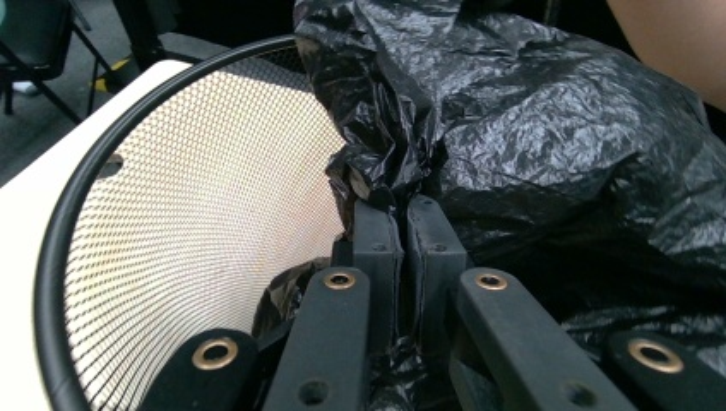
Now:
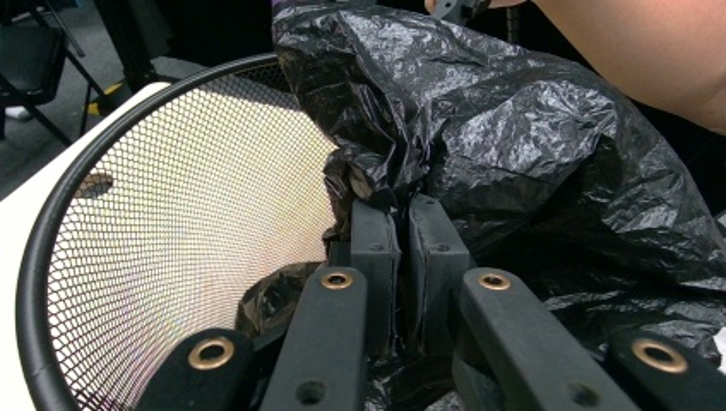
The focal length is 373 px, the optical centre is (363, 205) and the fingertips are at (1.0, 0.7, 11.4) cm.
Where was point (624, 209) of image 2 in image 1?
[672, 227]
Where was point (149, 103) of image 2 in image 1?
[167, 87]
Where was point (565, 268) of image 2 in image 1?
[606, 279]
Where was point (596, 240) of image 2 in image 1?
[640, 259]
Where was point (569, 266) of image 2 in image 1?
[610, 278]
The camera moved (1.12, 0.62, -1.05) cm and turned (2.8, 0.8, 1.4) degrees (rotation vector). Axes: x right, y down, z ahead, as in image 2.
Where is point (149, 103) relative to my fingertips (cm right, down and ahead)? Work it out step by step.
Same point in image 1: (167, 87)
Lens distortion: small
With the camera's turn undone = (167, 87) rotated by (-2.8, -0.8, -1.4) degrees = (160, 111)
Shift in x = 160 - 149 = 11 px
Pixels from centre = 160 - 363 = -203 px
Depth = (focal length × move right - pixels from centre × move ahead) / shift = (373 × 1.12 - (-203) × (-1.05)) / 11 = (417.76 - 213.15) / 11 = 204.61 / 11 = 18.6 cm
Right of the camera = (x - centre x) × depth / focal length = (149 - 363) × 18.6 / 373 = -10.7 cm
Down from the camera = (y - centre y) × depth / focal length = (103 - 205) × 18.6 / 373 = -5.1 cm
Offset = (right, down, depth) - fingertips = (-10.7, -5.1, 18.6) - (1.0, 0.7, 11.4) = (-11.7, -5.8, 7.2) cm
If I closed now, would that point be between the fingertips? no
